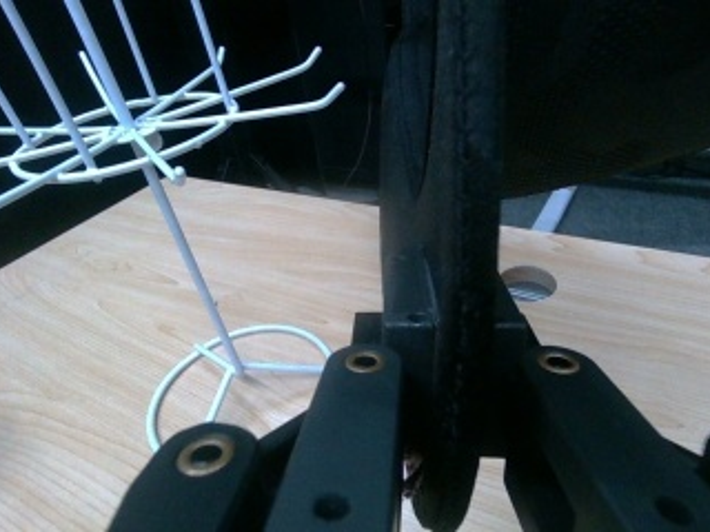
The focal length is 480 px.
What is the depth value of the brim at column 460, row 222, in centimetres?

approx. 5.8 cm

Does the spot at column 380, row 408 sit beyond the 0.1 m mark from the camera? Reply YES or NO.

NO

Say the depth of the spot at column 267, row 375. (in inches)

approx. 14.7 in

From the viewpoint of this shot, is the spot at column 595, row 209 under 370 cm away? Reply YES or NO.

YES

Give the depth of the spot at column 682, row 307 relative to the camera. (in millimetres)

approx. 364 mm

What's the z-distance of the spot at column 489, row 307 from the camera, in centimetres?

approx. 6.2 cm

